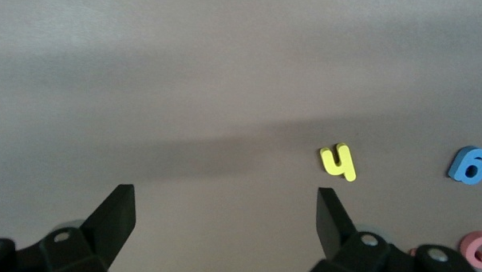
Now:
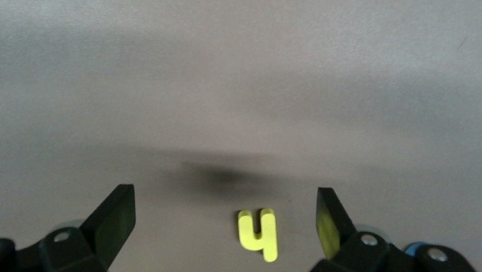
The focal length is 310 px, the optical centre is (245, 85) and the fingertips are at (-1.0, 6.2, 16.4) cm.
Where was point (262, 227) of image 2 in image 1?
[340, 157]
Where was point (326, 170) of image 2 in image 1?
[380, 105]
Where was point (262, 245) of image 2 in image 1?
[343, 170]
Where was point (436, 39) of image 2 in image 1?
out of view
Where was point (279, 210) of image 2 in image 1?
[351, 142]
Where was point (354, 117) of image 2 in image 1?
[395, 59]
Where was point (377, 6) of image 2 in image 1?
out of view
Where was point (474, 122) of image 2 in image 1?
out of view
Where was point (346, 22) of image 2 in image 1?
out of view
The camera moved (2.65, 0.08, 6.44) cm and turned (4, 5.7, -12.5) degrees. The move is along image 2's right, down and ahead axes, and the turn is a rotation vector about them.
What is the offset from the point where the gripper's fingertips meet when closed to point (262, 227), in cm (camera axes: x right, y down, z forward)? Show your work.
Match in image 1: (340, 157)
Lens distortion: small
With the camera's turn undone = (340, 157) rotated by (-4, -5.7, 12.5) degrees = (289, 194)
Shift in y = 194 - 227 = -33 px
Pixels from centre = 194 - 85 = 109 px
Depth = (focal length * move down - pixels from centre * move ahead) / shift = (310 * 0.08 - 109 * 6.44) / (-33) = (24.8 - 701.96) / (-33) = -677.16 / (-33) = 20.5 cm
Right of the camera = (x - centre x) * depth / focal length = (262 - 245) * 20.5 / 310 = 1.1 cm
Down from the camera = (y - centre y) * depth / focal length = (227 - 85) * 20.5 / 310 = 9.4 cm
From the fingertips = (right, down, depth) - fingertips = (1.1, 9.4, 20.5) - (-1.0, 6.2, 16.4) = (2.1, 3.2, 4.1) cm
Is that point where the fingertips would close? no
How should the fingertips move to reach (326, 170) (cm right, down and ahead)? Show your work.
Match in image 1: (380, 105)
Lens distortion: small
With the camera's turn undone = (380, 105) rotated by (-4, -5.7, 12.5) degrees = (337, 150)
Shift in y = 150 - 170 = -20 px
Pixels from centre = 150 - 85 = 65 px
Depth = (focal length * move down - pixels from centre * move ahead) / shift = (310 * 0.08 - 65 * 6.44) / (-20) = (24.8 - 418.6) / (-20) = -393.8 / (-20) = 19.7 cm
Right of the camera = (x - centre x) * depth / focal length = (326 - 245) * 19.7 / 310 = 5.1 cm
Down from the camera = (y - centre y) * depth / focal length = (170 - 85) * 19.7 / 310 = 5.4 cm
From the fingertips = (right, down, depth) - fingertips = (5.1, 5.4, 19.7) - (-1.0, 6.2, 16.4) = (6.1, -0.8, 3.3) cm
Is that point where the fingertips would close? no
